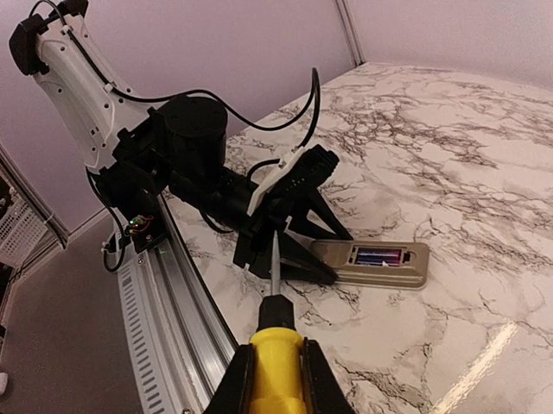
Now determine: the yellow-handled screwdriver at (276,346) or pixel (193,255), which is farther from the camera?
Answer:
pixel (193,255)
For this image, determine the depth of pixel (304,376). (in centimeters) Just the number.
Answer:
7.6
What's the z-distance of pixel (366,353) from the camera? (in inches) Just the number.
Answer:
8.9
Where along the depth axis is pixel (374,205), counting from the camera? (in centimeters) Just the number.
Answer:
35.9
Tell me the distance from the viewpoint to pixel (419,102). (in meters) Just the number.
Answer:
0.515
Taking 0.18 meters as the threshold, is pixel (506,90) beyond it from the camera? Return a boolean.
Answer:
true
